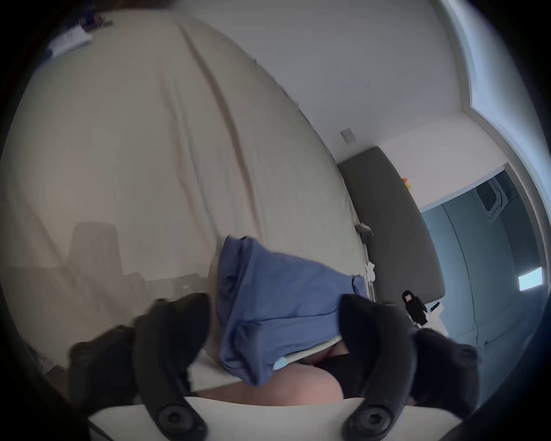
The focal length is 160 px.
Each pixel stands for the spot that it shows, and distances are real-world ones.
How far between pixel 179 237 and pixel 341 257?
503 mm

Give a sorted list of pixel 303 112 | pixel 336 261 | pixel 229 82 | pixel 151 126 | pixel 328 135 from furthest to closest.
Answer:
pixel 328 135 > pixel 303 112 > pixel 336 261 > pixel 229 82 > pixel 151 126

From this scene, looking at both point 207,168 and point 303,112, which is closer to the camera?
point 207,168

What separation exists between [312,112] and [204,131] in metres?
1.344

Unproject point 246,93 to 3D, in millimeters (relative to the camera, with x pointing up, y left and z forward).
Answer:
(344, 79, 349)

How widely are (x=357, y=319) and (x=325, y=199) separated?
0.523 meters

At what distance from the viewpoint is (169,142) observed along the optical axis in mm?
140

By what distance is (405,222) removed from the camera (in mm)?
944

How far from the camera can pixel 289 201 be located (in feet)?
1.047

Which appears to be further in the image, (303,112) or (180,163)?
(303,112)

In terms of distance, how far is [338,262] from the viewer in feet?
1.525

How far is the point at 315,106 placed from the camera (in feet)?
3.687

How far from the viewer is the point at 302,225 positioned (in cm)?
33.1

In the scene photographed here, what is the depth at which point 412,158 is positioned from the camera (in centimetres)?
109.9

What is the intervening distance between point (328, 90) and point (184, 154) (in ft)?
4.545

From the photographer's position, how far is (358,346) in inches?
2.46

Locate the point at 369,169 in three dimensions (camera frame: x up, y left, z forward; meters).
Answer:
(0.481, -0.871, 1.319)

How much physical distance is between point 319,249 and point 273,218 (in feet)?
0.553

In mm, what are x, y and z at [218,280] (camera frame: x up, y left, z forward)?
(-56, 55, 143)

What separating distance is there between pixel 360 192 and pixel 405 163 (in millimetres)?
570

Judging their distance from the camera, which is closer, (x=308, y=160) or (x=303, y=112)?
(x=308, y=160)

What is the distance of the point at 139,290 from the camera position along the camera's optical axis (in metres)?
0.084

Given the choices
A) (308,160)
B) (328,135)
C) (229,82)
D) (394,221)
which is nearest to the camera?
(229,82)
